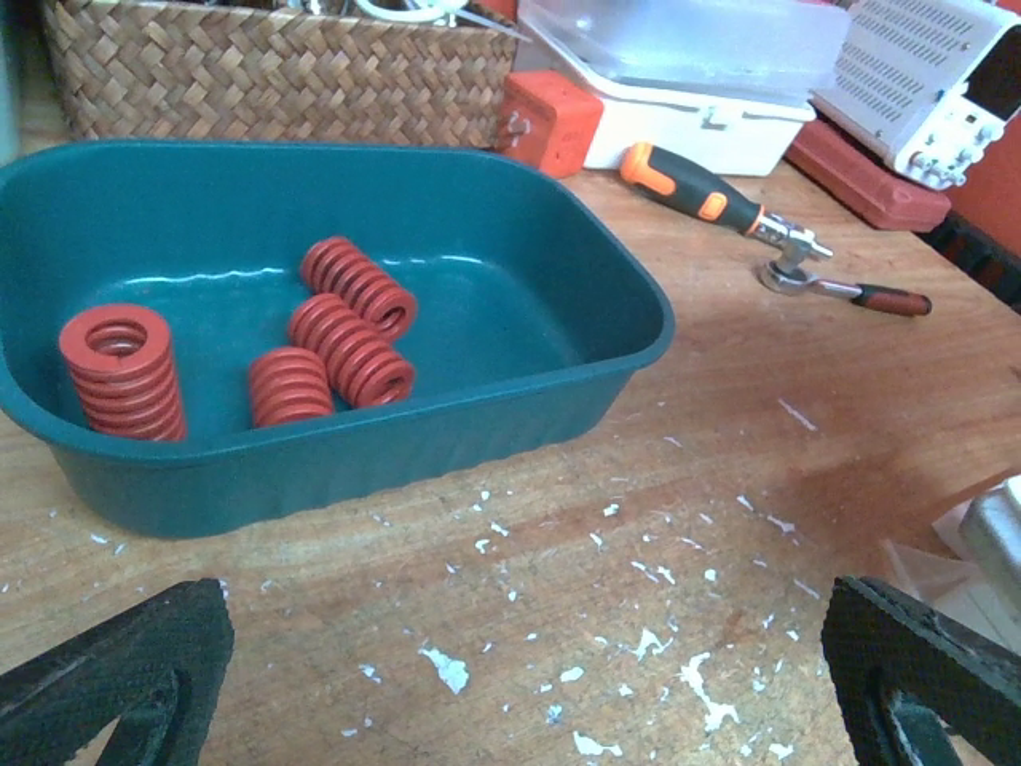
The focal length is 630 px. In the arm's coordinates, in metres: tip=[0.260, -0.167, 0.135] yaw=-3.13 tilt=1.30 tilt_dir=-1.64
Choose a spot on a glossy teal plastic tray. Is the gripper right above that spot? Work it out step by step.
Glossy teal plastic tray: pixel (540, 315)
Going straight down, the gripper lands: below the picture
Gap right in the picture ≈ 0.037 m
Gap up in the picture ≈ 0.233 m
Picture right, in the arm's axes = (cos(yaw), sin(yaw)) = (cos(-3.13), sin(-3.13)) = (-1.000, -0.012)
Picture up, in the arm's axes = (-sin(yaw), cos(yaw)) = (0.012, -1.000)
Move = gap right · picture right + gap up · picture up = 0.037 · (-1.000, -0.012) + 0.233 · (0.012, -1.000) = (-0.034, -0.233) m
Target = tip + move = (0.260, -0.167) + (-0.034, -0.233) = (0.226, -0.400) m
Length of the move = √((-0.034)² + (-0.233)²) = 0.235 m
Lined up (within 0.02 m)? 0.235 ≥ 0.02, so no
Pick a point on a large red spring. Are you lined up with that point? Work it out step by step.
Large red spring: pixel (115, 347)
Going straight down, the gripper lands: below the picture
Gap right in the picture ≈ -0.120 m
Gap up in the picture ≈ 0.108 m
Picture right, in the arm's axes = (cos(yaw), sin(yaw)) = (cos(-3.13), sin(-3.13)) = (-1.000, -0.012)
Picture up, in the arm's axes = (-sin(yaw), cos(yaw)) = (0.012, -1.000)
Move = gap right · picture right + gap up · picture up = -0.120 · (-1.000, -0.012) + 0.108 · (0.012, -1.000) = (0.121, -0.107) m
Target = tip + move = (0.260, -0.167) + (0.121, -0.107) = (0.381, -0.274) m
Length of the move = √(0.121² + (-0.107)²) = 0.162 m
Lined up (within 0.02 m)? 0.162 ≥ 0.02, so no
